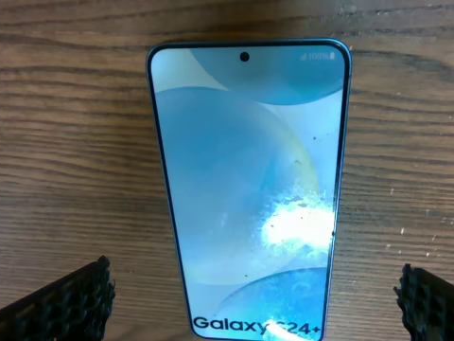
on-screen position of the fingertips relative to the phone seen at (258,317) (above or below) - above
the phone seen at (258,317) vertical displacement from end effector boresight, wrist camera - 7 cm down
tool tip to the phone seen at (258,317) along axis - 4 cm
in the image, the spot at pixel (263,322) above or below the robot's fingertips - below
